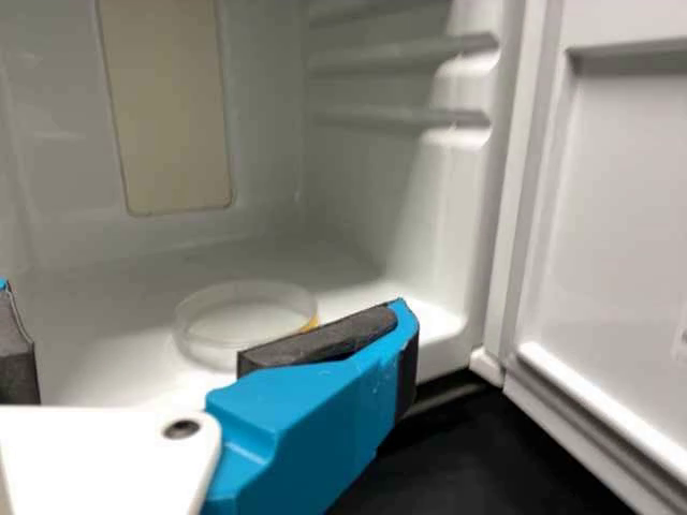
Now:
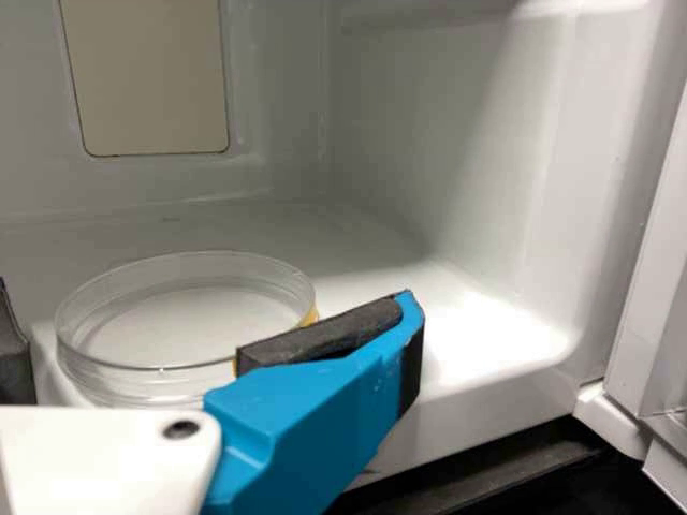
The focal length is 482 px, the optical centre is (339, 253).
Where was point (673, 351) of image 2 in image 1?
[508, 320]
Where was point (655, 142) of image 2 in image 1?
[492, 211]
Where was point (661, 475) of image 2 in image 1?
[511, 392]
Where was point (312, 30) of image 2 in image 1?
[291, 117]
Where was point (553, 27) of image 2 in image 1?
[441, 151]
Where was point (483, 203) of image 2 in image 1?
[411, 241]
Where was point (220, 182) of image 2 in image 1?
[225, 228]
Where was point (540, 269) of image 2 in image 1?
[444, 281]
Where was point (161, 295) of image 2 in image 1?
[212, 307]
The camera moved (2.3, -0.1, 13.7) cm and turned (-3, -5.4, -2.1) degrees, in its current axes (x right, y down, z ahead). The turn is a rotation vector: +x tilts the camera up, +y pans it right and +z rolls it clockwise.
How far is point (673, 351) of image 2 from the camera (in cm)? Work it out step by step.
Same point in image 1: (508, 320)
Lens distortion: small
Without the rotation = (508, 320) rotated by (3, 5.4, 2.1) degrees = (557, 304)
Shift in x = 557 − 673 = -116 px
Pixels from centre = 557 − 339 = 218 px
Depth = (focal length × move right − pixels from centre × move ahead) / shift = (482 × 2.3 − 218 × 13.7) / (-116) = (1108.6 − 2986.6) / (-116) = -1878 / (-116) = 16.2 cm
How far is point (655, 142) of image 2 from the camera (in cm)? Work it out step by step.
Same point in image 1: (492, 211)
Lens distortion: small
Without the rotation = (492, 211) rotated by (3, 5.4, 2.1) degrees = (547, 190)
Shift in x = 547 − 655 = -108 px
Pixels from centre = 547 − 339 = 208 px
Depth = (focal length × move right − pixels from centre × move ahead) / shift = (482 × 2.3 − 208 × 13.7) / (-108) = (1108.6 − 2849.6) / (-108) = -1741 / (-108) = 16.1 cm
